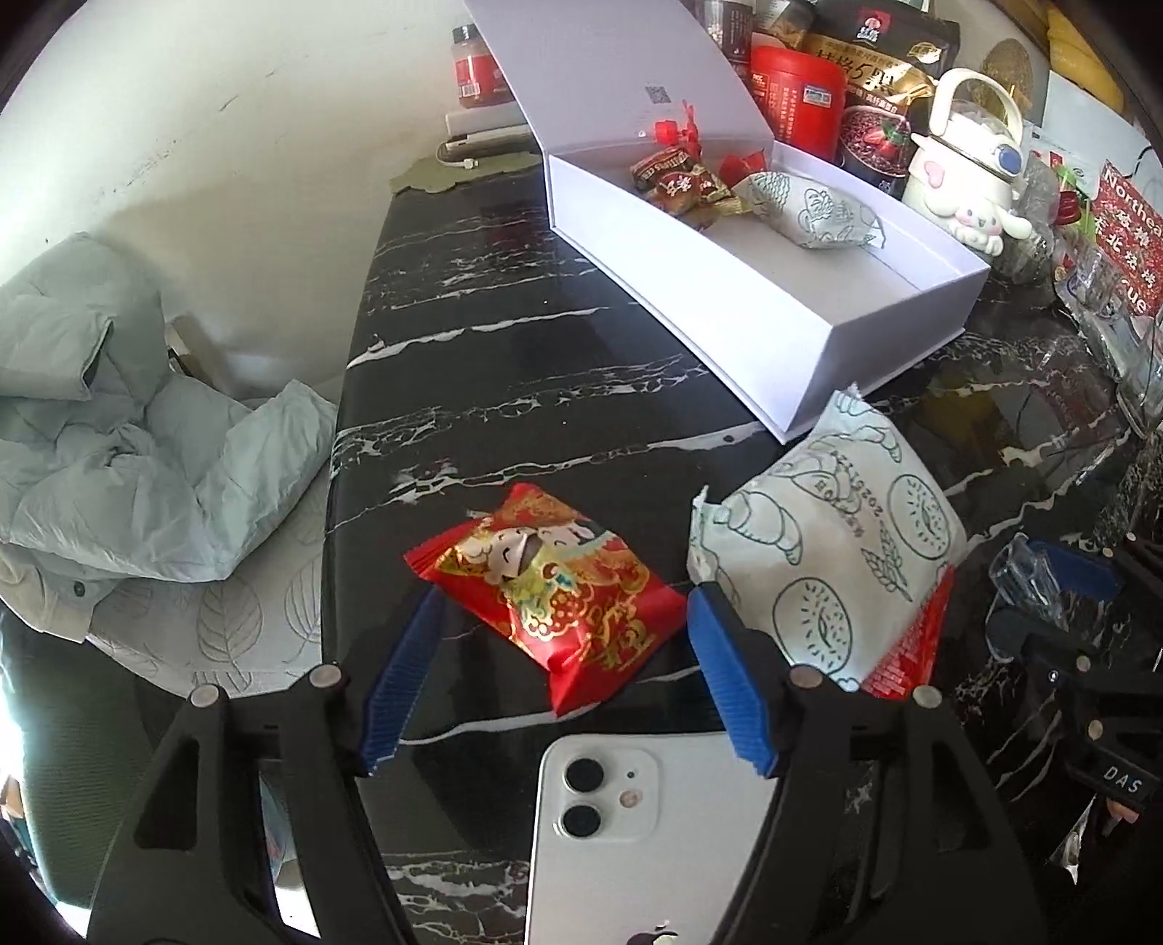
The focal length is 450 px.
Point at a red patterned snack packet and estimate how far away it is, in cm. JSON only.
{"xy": [560, 582], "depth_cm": 11.5}
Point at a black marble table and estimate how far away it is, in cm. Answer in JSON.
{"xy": [509, 364], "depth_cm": 20.6}
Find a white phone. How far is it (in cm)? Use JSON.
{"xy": [640, 837], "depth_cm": 8.9}
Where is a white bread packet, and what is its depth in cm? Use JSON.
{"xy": [829, 553], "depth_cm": 10.3}
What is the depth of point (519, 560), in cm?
12.1
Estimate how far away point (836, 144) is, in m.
0.309
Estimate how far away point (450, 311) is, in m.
0.235
